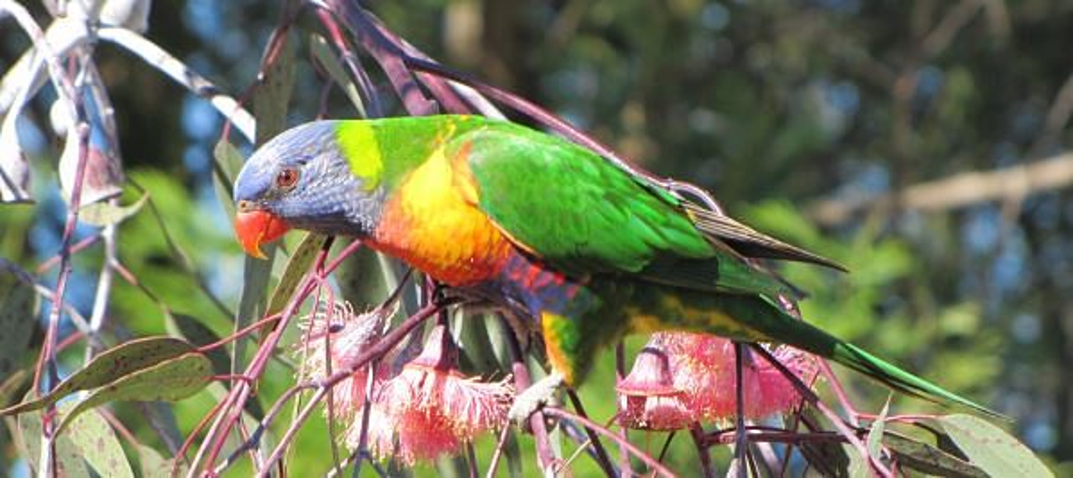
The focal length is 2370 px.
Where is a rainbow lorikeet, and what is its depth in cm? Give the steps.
Pixel: (536, 235)
Endpoints: (257, 154), (977, 407)
Size in pixels = sqrt((977 - 257)^2 + (407 - 154)^2) = 763 px
Real size: about 26.5 cm
Depth = focal length * real size / size in pixels = 2370 * 26.5 / 763 = 82.3 cm
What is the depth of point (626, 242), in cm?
83.5
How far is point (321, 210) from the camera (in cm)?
81.5
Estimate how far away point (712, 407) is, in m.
0.797
